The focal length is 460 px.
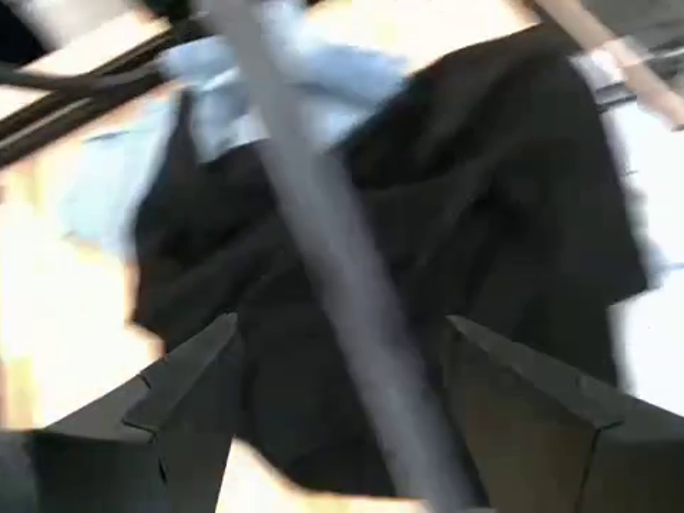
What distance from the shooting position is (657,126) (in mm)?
388

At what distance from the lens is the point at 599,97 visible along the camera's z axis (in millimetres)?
414

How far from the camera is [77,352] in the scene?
47.6 cm

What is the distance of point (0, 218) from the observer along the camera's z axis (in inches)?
22.83

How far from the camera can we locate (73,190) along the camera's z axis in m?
0.52

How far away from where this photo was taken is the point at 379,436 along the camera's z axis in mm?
365

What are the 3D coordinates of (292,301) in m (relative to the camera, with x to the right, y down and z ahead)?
(-0.041, 0.037, 0.374)

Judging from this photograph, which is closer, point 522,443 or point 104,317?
point 522,443

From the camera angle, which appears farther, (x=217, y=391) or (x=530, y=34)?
(x=530, y=34)

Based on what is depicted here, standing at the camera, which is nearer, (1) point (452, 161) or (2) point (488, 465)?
(2) point (488, 465)

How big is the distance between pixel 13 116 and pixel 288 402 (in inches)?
23.59

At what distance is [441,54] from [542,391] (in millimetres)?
538

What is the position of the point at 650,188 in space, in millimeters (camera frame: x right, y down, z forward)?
(238, -52, 374)

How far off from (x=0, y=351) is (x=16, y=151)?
0.29 meters

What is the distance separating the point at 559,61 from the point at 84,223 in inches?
20.58

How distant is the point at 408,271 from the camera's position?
15.24 inches

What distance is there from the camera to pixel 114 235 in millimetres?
499

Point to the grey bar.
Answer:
(328,271)
